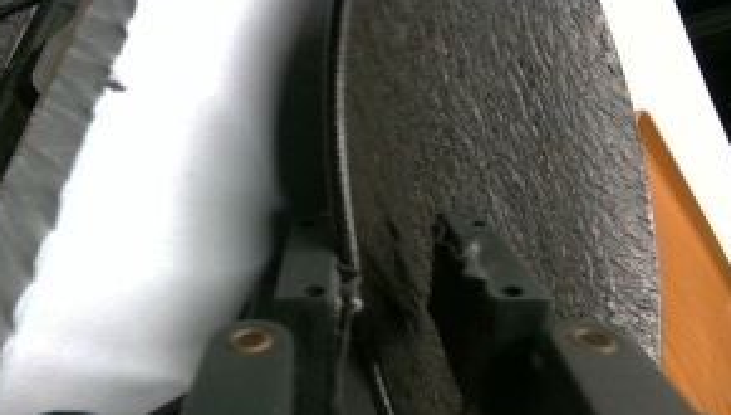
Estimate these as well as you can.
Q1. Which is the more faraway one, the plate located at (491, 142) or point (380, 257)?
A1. plate located at (491, 142)

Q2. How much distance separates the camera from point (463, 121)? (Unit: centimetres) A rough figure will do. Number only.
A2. 15

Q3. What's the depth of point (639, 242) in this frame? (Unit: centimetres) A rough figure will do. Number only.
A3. 23

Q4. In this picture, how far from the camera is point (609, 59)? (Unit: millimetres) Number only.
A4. 227

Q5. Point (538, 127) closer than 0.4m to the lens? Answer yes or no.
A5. Yes.

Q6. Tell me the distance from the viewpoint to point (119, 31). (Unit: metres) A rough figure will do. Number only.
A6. 0.09

